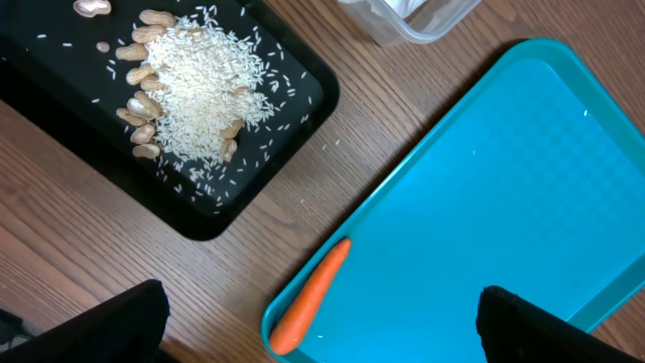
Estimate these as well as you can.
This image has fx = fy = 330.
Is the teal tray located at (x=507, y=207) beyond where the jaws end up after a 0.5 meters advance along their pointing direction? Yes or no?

no

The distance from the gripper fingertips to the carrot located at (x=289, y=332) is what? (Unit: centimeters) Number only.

25.6

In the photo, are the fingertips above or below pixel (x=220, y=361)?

above

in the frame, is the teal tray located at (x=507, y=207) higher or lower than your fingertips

higher

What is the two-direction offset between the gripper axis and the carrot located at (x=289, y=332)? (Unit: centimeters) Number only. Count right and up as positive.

[-3.3, -20.2]

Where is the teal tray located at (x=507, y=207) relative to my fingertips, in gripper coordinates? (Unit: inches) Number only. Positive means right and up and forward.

[+7.6, -4.0, +8.8]

